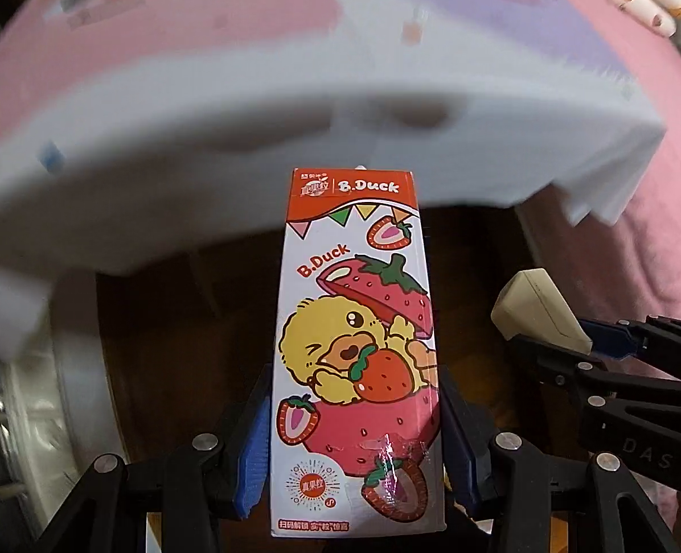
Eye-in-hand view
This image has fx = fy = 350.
Length of the straight line joining the beige box at column 538, row 309 and the strawberry drink carton at column 356, row 348? Measure in cm. A rough figure will do.
distance from the beige box at column 538, row 309 to the strawberry drink carton at column 356, row 348 is roughly 12 cm

At what distance from the camera does the strawberry drink carton at column 356, row 348 appear? Measure in cm. A rough figure will do.
From the lens, the strawberry drink carton at column 356, row 348 is about 11 cm away.

Which one is closer to the lens, the point at column 246, row 466 or the point at column 123, row 174, in this image?
Of the point at column 246, row 466 and the point at column 123, row 174, the one in front from the camera's view is the point at column 246, row 466.

